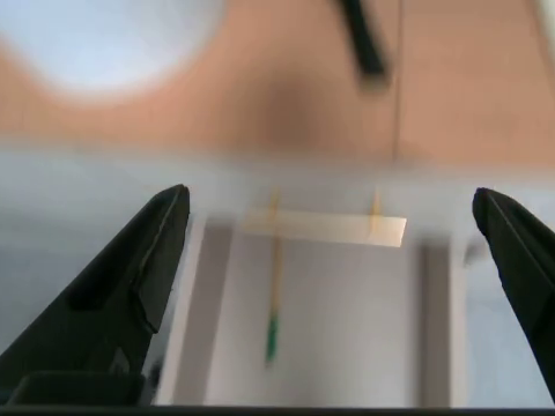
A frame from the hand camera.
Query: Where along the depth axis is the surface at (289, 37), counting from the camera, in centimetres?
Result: The camera is separated from the surface at (289, 37) by 26.9 centimetres.
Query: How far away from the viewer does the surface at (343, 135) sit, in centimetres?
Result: From where the picture was taken, the surface at (343, 135) is about 23.8 centimetres away.
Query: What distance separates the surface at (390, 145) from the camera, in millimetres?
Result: The depth of the surface at (390, 145) is 232 millimetres.
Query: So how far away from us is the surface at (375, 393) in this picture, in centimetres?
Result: The surface at (375, 393) is at a depth of 53.9 centimetres.
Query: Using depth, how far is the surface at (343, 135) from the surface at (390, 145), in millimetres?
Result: The vector from the surface at (343, 135) to the surface at (390, 145) has a length of 30 millimetres.
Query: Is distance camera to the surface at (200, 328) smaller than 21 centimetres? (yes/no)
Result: No
